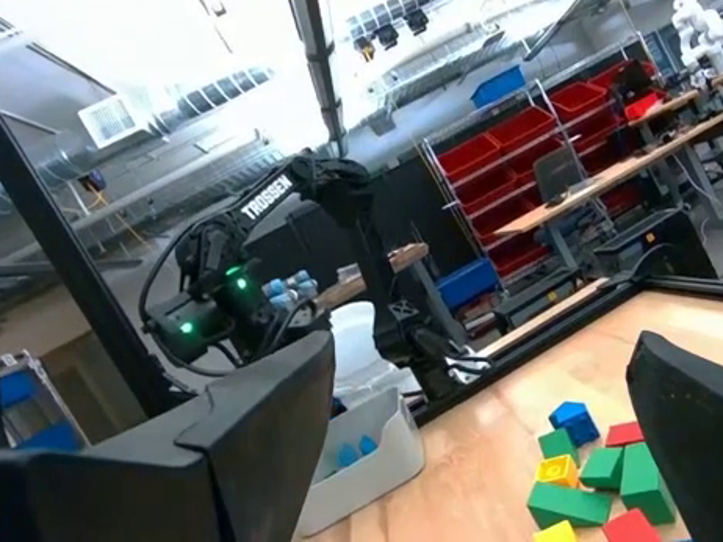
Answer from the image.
**From the camera's view, which side of the stray blue block at 570,417, left or right, is nearer to the gripper?
a: left
b: right**
a: left

**If a grasp were aimed at the exact centre of this view, on which side of the gripper would the green block at 559,503 be, right or left?
a: left
b: right**
b: right

**Turn the image a quarter turn counterclockwise. Which of the green block at 559,503 or the stray blue block at 570,417 would then be further left?
a: the green block
b: the stray blue block**
b: the stray blue block

**After turning the picture upside down, would the green block at 559,503 end up nearer the top edge than the stray blue block at 570,417?
a: yes
b: no**
a: yes

